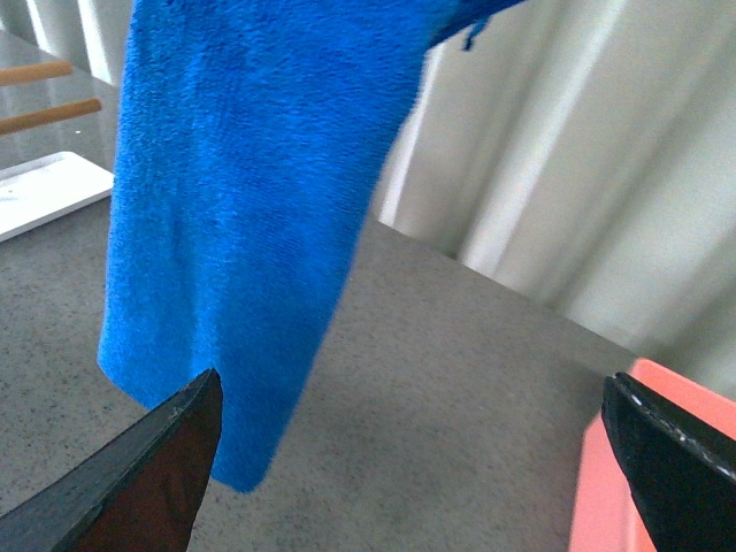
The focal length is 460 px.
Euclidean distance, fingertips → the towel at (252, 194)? 3.2 in
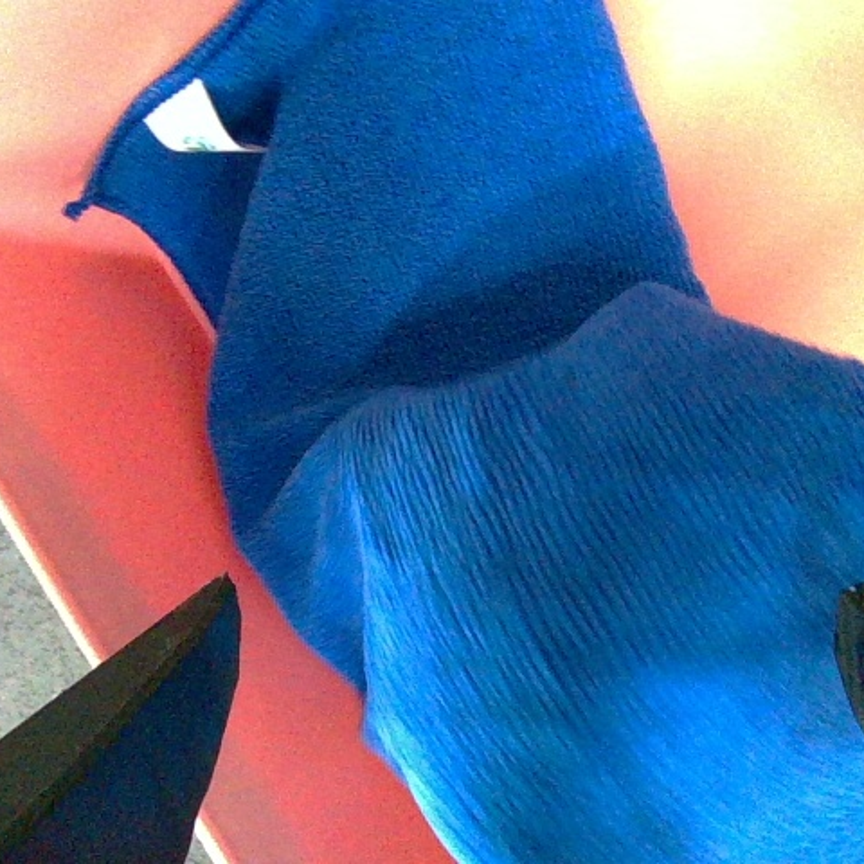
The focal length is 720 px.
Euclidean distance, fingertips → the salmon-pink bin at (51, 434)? 4.8 in
